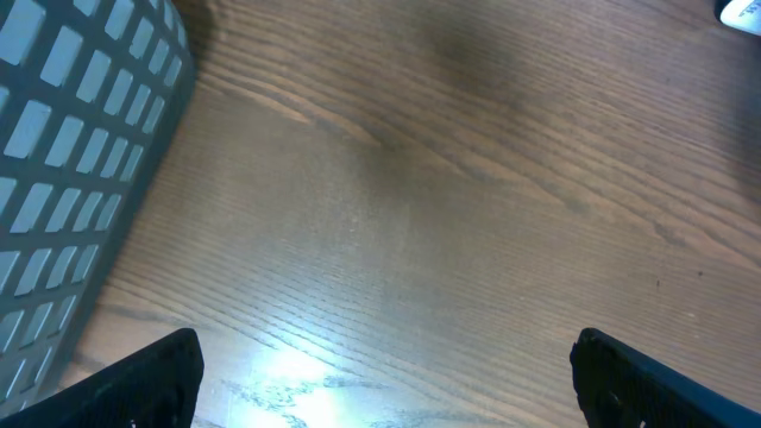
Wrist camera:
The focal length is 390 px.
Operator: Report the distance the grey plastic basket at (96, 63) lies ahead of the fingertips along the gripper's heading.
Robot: 13.7 centimetres
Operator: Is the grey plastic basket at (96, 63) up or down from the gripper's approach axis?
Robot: Up
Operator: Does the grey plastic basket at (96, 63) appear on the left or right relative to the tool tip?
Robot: Left
